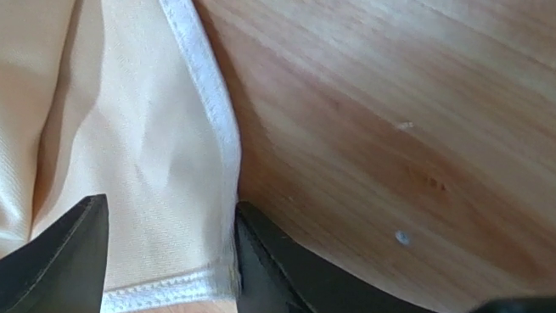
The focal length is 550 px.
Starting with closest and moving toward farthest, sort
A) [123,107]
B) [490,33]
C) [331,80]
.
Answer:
[490,33] < [331,80] < [123,107]

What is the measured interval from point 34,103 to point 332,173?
0.094 meters

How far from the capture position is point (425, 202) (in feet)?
0.394

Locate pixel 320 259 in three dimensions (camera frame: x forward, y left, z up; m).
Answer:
(0.101, -0.007, -0.018)

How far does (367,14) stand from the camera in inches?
4.37

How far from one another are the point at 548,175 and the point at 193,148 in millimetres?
80

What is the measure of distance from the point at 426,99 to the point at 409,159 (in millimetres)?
14

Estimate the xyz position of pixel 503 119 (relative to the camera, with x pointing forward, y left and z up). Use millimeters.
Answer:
(105, -39, 7)

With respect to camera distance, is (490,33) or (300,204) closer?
(490,33)

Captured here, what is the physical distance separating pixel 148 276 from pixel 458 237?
0.096 m

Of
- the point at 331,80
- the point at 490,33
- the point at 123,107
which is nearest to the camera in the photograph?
the point at 490,33

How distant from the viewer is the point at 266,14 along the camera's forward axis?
124 millimetres

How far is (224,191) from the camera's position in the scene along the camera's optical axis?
14.5cm

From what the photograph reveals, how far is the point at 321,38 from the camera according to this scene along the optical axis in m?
0.118

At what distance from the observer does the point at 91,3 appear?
14.9cm

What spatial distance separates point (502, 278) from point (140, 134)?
95mm

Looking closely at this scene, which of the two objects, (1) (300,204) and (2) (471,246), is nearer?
(2) (471,246)

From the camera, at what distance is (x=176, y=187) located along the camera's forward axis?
15.3cm

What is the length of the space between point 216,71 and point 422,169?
5.3 cm

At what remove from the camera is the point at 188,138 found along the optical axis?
14.5 centimetres

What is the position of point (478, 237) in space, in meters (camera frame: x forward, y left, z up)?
(0.117, -0.038, -0.016)

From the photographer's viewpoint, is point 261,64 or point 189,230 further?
point 189,230

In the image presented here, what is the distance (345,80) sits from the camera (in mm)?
119
